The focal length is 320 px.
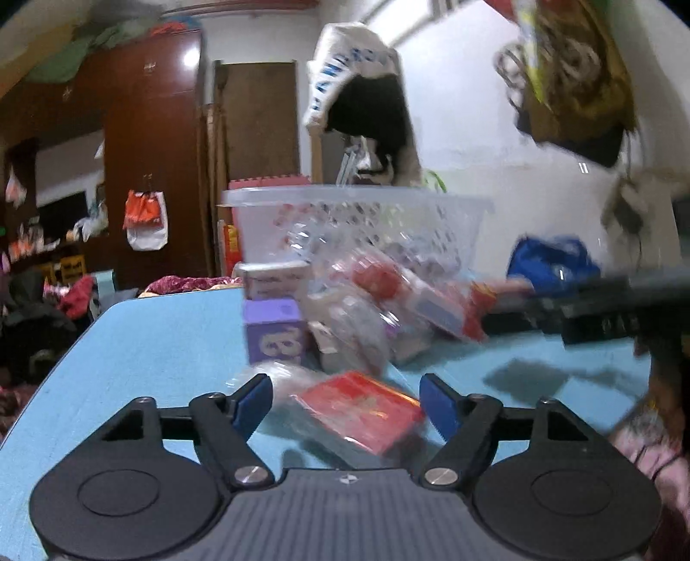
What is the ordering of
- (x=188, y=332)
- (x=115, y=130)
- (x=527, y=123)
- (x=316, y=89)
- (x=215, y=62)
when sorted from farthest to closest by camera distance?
(x=215, y=62), (x=115, y=130), (x=316, y=89), (x=527, y=123), (x=188, y=332)

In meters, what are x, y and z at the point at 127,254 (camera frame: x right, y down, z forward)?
(-1.650, -0.400, 2.004)

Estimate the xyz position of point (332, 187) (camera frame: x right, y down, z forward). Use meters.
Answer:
(-0.011, -0.101, 0.258)

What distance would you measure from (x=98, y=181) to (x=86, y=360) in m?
2.921

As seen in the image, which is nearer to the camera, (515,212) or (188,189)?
(515,212)

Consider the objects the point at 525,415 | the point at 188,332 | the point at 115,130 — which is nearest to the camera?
the point at 525,415

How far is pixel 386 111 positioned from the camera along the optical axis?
4.062 ft

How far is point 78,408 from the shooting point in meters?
0.157

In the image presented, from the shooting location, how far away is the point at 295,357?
209 mm

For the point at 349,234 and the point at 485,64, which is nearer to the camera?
the point at 349,234

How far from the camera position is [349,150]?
1870 millimetres

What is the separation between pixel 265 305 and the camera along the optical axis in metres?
0.215

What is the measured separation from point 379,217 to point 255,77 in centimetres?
296.0

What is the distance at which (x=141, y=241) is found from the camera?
1978mm

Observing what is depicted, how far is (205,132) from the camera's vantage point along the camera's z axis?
83.37 inches

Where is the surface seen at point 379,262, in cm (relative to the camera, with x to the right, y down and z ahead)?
(2.8, -3.8, 26.5)

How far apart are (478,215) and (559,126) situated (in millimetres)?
375

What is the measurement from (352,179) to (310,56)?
1.733 meters

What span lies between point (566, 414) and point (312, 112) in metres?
1.355

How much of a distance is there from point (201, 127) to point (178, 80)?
454mm

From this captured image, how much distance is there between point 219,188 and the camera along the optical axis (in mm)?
2387

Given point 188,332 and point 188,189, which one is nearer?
point 188,332

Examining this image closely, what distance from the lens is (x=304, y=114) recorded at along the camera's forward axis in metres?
2.531
